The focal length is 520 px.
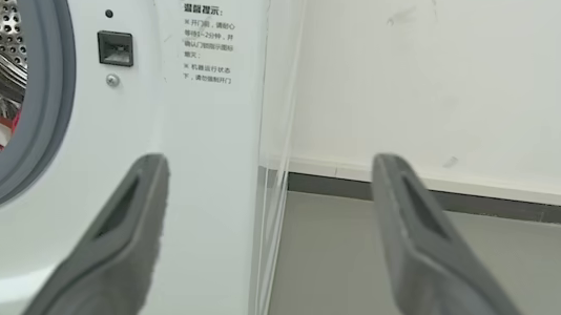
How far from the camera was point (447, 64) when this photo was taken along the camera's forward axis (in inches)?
35.53

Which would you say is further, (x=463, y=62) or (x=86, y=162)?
(x=463, y=62)

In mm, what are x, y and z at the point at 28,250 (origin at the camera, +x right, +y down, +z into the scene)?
(-214, 79, 435)

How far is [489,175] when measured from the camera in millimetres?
992

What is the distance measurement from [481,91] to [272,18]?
2.315ft

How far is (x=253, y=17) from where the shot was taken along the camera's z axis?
292 mm

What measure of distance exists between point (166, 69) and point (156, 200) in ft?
0.75

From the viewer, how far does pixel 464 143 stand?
967mm

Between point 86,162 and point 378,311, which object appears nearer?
point 86,162

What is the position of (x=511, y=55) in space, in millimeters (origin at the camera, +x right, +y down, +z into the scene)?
(388, -174, 880)

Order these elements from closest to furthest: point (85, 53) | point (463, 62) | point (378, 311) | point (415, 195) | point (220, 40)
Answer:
point (415, 195) → point (220, 40) → point (85, 53) → point (378, 311) → point (463, 62)

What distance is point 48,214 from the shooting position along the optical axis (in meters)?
0.41

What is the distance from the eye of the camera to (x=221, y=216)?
0.37 metres

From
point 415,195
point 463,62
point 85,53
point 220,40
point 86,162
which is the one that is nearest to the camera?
point 415,195

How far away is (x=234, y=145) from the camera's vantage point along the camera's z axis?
33.6 centimetres

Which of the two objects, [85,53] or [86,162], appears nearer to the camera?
[85,53]

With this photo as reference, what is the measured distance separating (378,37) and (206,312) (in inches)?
24.80

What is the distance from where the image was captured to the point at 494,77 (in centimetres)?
90.1

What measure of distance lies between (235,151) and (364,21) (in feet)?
2.04

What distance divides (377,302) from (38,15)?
26.17 inches

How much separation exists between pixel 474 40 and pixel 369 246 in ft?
1.31

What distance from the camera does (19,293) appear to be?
0.44m

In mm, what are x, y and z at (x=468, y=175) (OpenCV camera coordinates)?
(355, 33, 998)
